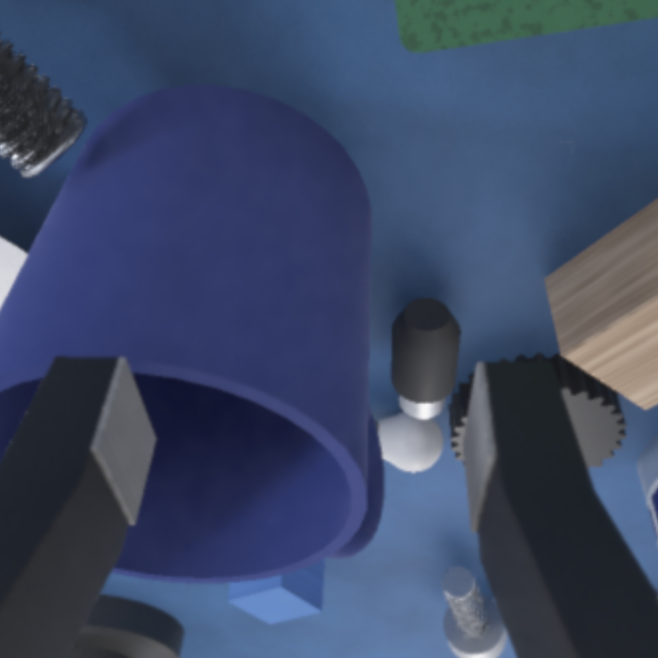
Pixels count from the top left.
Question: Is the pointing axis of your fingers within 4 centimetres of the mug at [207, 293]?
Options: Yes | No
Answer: Yes

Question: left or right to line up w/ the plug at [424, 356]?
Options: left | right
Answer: right

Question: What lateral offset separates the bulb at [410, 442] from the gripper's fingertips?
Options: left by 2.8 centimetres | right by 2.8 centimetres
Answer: right by 2.8 centimetres

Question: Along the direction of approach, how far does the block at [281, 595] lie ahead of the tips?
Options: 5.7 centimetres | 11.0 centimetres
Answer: 5.7 centimetres

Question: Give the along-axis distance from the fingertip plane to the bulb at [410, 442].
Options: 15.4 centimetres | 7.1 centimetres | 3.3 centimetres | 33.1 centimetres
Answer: 7.1 centimetres

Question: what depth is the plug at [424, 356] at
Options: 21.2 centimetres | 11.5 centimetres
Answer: 21.2 centimetres

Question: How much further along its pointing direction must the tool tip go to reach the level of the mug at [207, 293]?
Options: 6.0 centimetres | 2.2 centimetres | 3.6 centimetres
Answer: 2.2 centimetres

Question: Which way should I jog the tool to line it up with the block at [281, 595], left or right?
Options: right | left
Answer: left

